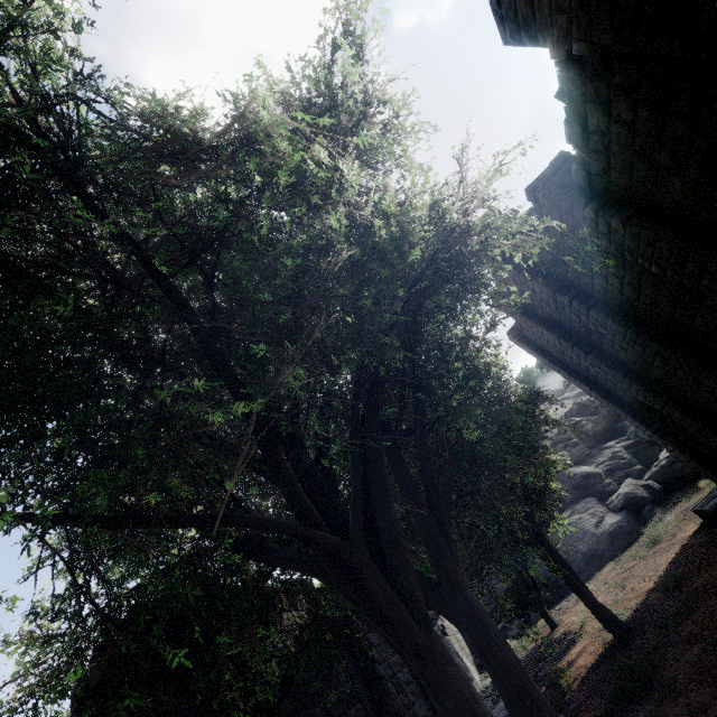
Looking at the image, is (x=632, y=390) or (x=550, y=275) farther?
(x=632, y=390)

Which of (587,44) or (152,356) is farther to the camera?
(587,44)

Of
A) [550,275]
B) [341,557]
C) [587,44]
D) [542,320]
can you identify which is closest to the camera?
[341,557]

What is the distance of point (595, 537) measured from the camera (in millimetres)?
22953

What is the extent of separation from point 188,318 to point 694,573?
55.4 feet

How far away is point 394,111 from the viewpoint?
5.46 m

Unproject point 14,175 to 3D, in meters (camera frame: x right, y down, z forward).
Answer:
(-2.07, -1.10, 2.15)

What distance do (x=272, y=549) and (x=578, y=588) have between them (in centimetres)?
1306

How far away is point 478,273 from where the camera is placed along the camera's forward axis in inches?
248

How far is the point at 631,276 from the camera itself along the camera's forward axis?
9.96 m

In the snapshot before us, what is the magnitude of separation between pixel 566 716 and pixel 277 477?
12.4m

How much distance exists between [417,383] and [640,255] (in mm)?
7036

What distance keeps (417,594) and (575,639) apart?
1611 centimetres

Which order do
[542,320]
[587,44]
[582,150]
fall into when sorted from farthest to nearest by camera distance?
[542,320] > [582,150] > [587,44]

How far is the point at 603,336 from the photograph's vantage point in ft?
46.5

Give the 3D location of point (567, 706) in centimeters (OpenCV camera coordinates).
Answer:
(609, 1014, 1045)

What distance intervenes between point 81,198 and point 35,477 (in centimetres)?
192

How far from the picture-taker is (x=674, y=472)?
872 inches

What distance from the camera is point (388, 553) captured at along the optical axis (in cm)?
386

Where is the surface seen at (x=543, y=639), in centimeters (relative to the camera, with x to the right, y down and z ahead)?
(330, 499, 638)

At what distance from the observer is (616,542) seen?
72.2ft

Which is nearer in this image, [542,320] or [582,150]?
[582,150]

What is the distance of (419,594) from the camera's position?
12.0ft
